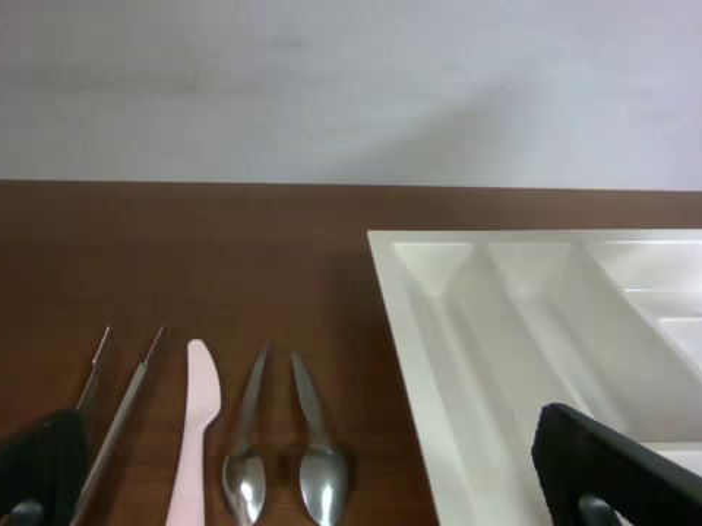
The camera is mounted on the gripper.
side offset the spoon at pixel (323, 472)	right 0.6 centimetres
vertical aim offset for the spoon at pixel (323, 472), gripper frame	down 14.1 centimetres
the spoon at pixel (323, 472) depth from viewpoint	25.5 centimetres
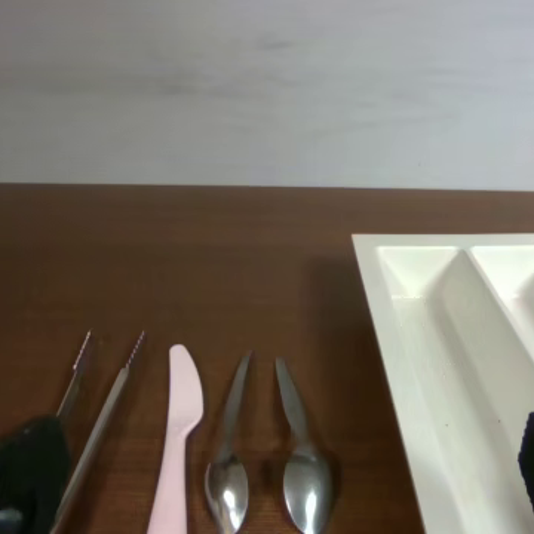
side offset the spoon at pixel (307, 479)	right 0.6 centimetres
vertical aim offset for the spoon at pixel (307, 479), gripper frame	down 14.1 centimetres
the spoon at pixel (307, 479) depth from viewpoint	25.5 centimetres
